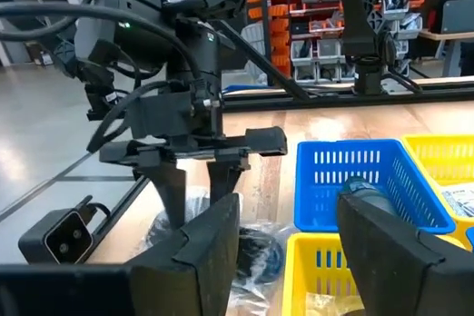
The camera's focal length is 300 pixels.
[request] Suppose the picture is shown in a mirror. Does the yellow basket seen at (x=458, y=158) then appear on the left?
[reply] Yes
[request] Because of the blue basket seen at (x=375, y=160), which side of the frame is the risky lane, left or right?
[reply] Right
